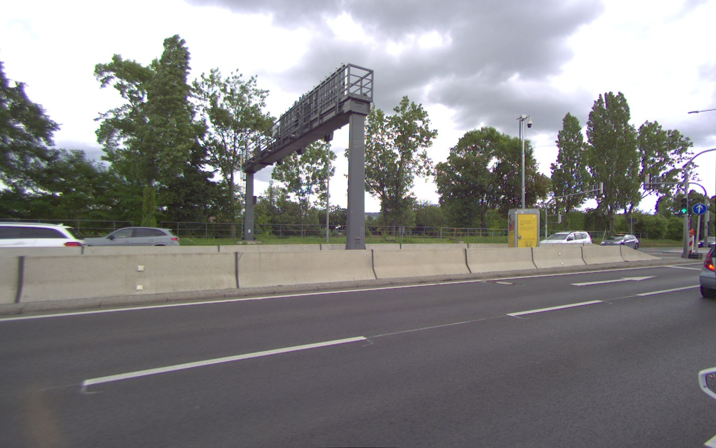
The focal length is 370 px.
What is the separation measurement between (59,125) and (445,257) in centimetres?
2999

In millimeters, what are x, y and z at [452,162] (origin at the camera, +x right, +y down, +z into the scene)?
(11236, -7517, 44976)

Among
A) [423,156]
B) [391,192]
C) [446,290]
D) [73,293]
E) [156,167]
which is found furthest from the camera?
[423,156]

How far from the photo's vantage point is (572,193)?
45132 millimetres

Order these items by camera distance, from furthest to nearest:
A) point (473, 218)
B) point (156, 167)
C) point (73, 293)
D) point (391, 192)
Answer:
point (473, 218)
point (391, 192)
point (156, 167)
point (73, 293)

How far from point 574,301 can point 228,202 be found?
31293mm

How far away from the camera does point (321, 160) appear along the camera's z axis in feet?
118

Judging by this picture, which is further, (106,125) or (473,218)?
(473,218)

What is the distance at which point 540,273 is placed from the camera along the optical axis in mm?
11887

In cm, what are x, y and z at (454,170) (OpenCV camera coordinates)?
(1150, -668, 4515)

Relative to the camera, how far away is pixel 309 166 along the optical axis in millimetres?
33857

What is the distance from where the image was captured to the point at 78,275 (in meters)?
6.57

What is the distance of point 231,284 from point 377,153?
31323mm

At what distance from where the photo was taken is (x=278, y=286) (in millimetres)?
8032

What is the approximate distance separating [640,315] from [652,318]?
17cm

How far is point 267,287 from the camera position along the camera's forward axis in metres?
7.83

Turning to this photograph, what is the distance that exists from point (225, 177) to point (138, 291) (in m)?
26.4

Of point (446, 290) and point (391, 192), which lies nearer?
point (446, 290)

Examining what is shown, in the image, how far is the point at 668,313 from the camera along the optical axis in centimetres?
666

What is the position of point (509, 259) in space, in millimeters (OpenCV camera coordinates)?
(5175, 1092, 12774)

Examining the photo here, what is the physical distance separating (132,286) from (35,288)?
141 cm

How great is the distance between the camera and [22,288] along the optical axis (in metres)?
6.15
